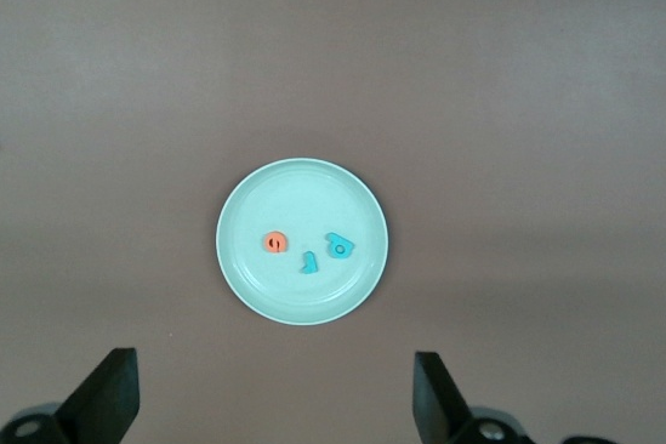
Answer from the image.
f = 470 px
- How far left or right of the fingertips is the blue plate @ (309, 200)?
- About 1.3 centimetres right.
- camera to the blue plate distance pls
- Depth: 55.6 centimetres.
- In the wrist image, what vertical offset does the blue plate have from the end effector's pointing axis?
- Go 0.3 centimetres up.
